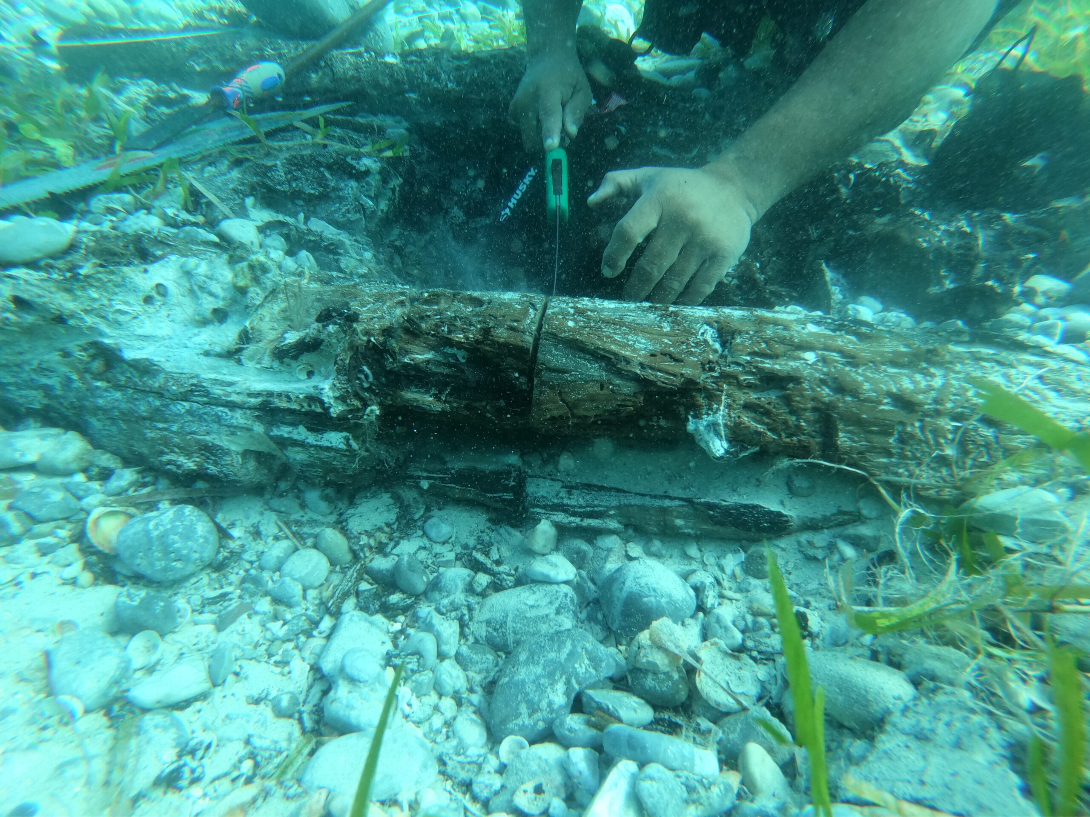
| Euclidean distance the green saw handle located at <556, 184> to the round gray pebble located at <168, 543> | 46.3cm. |
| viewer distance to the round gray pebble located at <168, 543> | 37.5cm. |
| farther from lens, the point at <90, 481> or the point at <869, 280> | The point at <869, 280>. |
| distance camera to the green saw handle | 51.3cm. |
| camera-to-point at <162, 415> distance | 40.4cm. |
